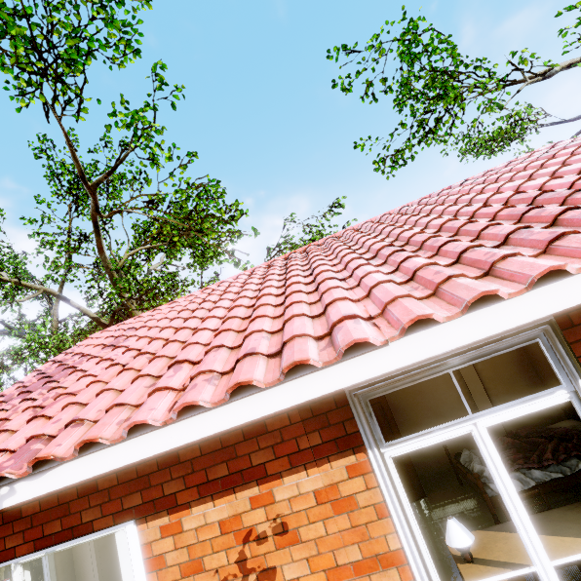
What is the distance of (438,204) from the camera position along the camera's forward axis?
664 cm

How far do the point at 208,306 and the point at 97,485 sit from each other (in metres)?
3.44

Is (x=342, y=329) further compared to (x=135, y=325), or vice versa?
(x=135, y=325)

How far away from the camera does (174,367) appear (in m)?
3.53

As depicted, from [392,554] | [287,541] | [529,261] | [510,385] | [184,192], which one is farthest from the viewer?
[184,192]

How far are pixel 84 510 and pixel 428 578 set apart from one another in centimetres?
346

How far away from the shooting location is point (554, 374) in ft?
20.5

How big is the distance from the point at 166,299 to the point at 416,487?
1002 centimetres

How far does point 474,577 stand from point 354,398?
1796 millimetres

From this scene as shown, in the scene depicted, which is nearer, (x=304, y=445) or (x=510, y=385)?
(x=304, y=445)

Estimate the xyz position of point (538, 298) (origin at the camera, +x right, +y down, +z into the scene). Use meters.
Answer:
(1.86, 0.07, 2.34)

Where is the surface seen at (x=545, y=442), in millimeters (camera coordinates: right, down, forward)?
(4025, 2404, 4882)

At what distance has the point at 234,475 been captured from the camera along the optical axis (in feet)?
10.1

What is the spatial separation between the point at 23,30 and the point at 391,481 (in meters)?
10.9

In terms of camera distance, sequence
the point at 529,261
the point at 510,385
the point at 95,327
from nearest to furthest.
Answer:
the point at 529,261 → the point at 510,385 → the point at 95,327

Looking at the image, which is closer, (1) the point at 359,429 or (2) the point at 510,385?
(1) the point at 359,429

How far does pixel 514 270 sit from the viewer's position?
2.53 metres

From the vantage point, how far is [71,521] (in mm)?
3288

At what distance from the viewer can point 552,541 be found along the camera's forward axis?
9.07ft

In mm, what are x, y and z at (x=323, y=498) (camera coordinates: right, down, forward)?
(304, 1954, 2872)

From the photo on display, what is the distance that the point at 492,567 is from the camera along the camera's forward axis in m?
2.70

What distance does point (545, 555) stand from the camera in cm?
250

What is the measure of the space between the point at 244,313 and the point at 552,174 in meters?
5.30
